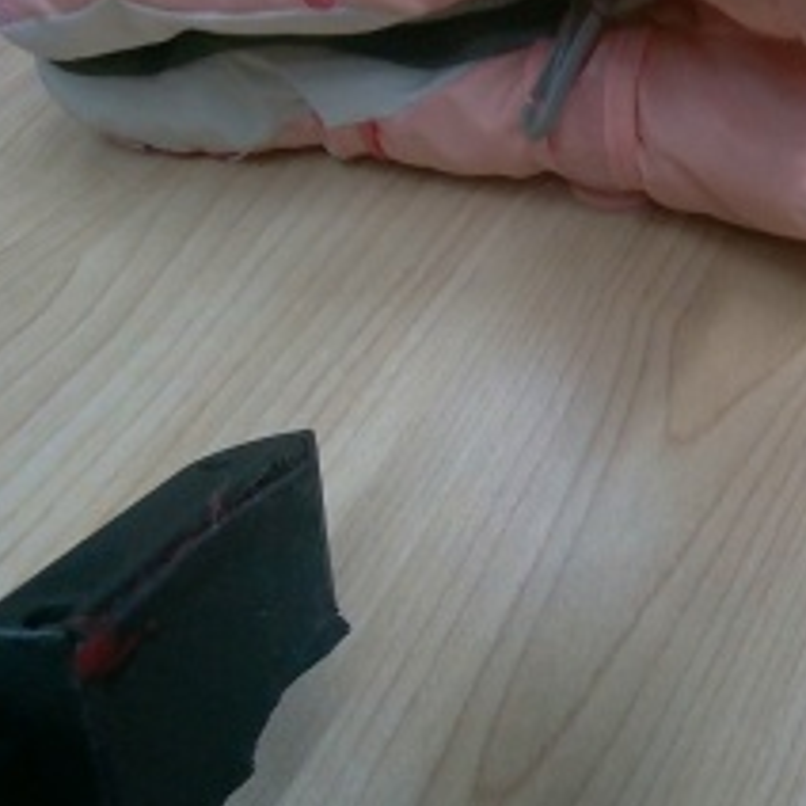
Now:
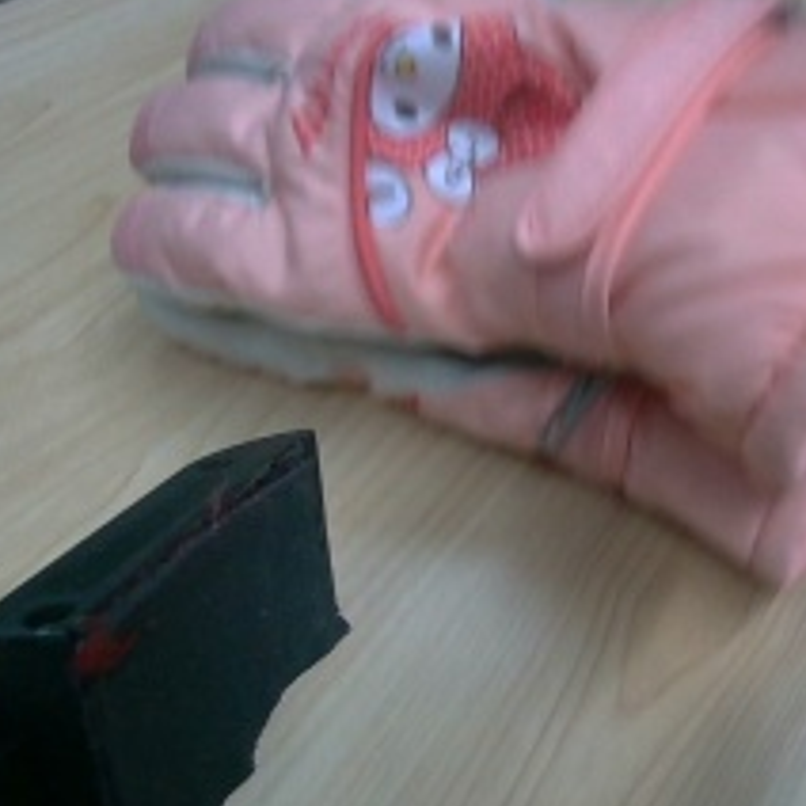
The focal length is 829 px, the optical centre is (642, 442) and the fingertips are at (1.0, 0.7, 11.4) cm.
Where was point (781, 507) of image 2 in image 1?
out of view
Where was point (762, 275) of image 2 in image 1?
out of view
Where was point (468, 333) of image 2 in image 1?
out of view
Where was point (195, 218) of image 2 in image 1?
out of view
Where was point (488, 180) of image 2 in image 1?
out of view
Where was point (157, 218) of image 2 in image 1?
out of view
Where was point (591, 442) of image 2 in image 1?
[590, 125]
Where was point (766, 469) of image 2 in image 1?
out of view
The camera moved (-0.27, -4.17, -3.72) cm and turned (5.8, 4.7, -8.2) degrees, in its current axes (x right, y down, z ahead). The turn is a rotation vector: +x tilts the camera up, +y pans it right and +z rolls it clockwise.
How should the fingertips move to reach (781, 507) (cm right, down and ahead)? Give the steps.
In image 1: out of view, so can't triangulate
Estimated depth ≈ 17.0 cm
Right of the camera = (x − centre x) × depth ÷ focal length = (781 − 642) × 17.0 ÷ 829 = 2.9 cm
Down from the camera = (y − centre y) × depth ÷ focal length = (507 − 442) × 17.0 ÷ 829 = 1.3 cm
Offset = (right, down, depth) − fingertips = (2.9, 1.3, 17.0) − (1.0, 0.7, 11.4) = (1.9, 0.6, 5.6) cm
Between the fingers? no
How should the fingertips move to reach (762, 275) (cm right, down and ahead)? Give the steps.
In image 1: out of view, so can't triangulate
Estimated depth ≈ 14.7 cm
Right of the camera = (x − centre x) × depth ÷ focal length = (762 − 642) × 14.7 ÷ 829 = 2.1 cm
Down from the camera = (y − centre y) × depth ÷ focal length = (275 − 442) × 14.7 ÷ 829 = -3.0 cm
Offset = (right, down, depth) − fingertips = (2.1, -3.0, 14.7) − (1.0, 0.7, 11.4) = (1.1, -3.7, 3.3) cm
Between the fingers? no
